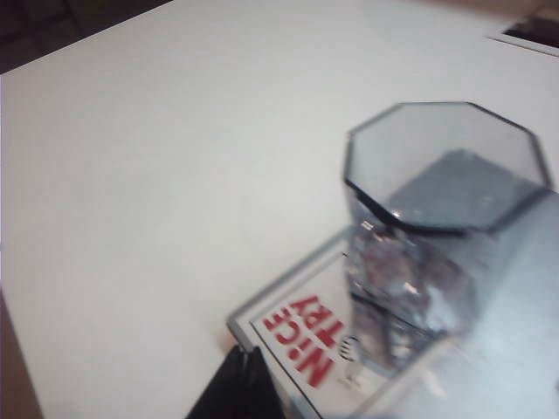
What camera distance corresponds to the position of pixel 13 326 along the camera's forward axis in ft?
0.963

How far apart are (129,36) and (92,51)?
6.3cm

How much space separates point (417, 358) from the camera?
0.212 m

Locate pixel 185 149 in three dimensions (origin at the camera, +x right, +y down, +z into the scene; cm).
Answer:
(-10.2, -6.0, 40.9)

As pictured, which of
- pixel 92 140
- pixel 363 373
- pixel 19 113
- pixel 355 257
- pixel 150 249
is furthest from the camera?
pixel 19 113

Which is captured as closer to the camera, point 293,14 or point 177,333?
point 177,333

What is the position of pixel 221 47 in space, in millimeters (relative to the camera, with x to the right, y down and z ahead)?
(-88, -226, 559)

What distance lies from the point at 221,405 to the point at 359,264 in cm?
8.4

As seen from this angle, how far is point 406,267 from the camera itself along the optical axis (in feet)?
0.471

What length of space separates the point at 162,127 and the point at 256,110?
0.106m

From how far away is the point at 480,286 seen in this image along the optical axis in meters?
0.234

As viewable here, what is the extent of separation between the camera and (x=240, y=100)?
456 mm

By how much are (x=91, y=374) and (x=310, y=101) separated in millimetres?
322

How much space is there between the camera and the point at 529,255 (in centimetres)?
24.2

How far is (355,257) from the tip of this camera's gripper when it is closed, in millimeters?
68

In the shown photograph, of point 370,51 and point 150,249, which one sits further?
point 370,51

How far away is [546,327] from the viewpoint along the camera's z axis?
0.212 metres

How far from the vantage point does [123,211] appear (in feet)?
1.181

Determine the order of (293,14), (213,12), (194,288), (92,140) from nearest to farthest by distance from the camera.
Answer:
(194,288) < (92,140) < (293,14) < (213,12)

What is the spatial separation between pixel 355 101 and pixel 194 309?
0.880ft

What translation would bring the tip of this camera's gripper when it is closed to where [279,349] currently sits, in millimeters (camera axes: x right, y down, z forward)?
(6, 44, 132)

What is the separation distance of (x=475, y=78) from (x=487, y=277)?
257 mm

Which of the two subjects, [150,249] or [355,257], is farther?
[150,249]

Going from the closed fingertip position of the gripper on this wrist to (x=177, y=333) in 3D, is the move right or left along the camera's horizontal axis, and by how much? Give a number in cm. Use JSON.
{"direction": "left", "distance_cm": 6.3}

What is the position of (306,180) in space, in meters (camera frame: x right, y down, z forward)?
(0.019, -0.025, 0.349)

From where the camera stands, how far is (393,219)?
5.63 inches

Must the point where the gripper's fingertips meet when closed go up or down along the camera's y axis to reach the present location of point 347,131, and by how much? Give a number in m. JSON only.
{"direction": "up", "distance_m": 0.112}
